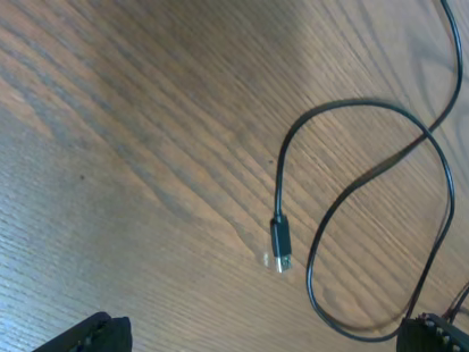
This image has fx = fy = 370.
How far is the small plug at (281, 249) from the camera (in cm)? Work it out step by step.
True size ≈ 4.6 cm
Edge pixels: (278, 216), (284, 270)
Size in pixels = √((284 − 278)² + (270 − 216)²) = 54 px
Depth = focal length × true size ÷ size in pixels = 370 × 4.6 ÷ 54 = 31.5 cm
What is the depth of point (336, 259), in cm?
33.4
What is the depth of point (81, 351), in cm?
7.8
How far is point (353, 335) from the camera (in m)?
0.359
